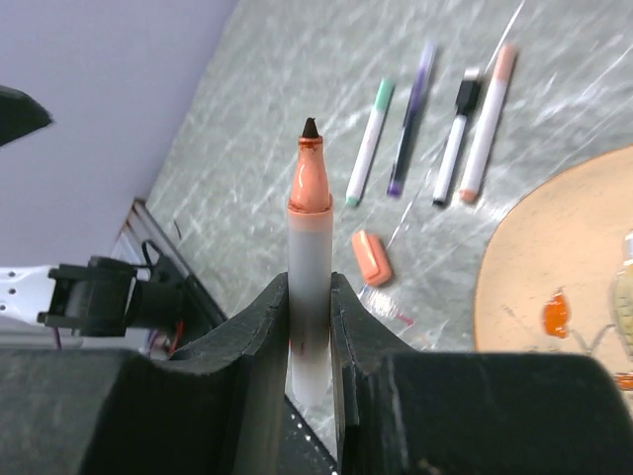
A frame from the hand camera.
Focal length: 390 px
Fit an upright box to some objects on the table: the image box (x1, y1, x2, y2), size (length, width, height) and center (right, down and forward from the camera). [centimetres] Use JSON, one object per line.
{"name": "orange marker cap", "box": [351, 231, 393, 286], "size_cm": [4.7, 2.2, 1.9], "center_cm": [4.8, 1.7, 32.5]}

